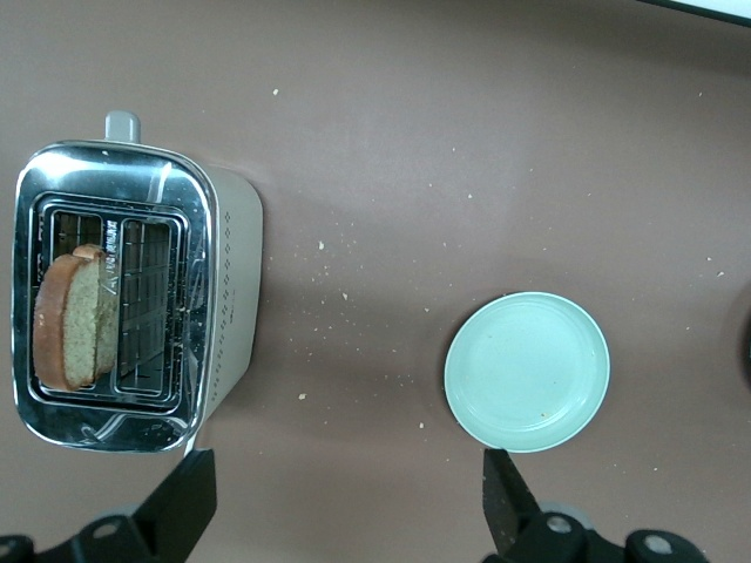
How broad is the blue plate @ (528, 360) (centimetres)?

Somewhere near 19.9 cm.

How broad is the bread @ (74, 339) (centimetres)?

Somewhere near 5.7 cm.

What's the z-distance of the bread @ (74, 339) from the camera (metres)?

That's 0.318 m.

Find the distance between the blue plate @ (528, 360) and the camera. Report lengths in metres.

About 0.551 m.

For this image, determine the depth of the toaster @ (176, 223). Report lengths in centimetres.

The toaster @ (176, 223) sits about 34.3 cm away.

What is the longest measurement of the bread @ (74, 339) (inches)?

Looks like 4.1 in.

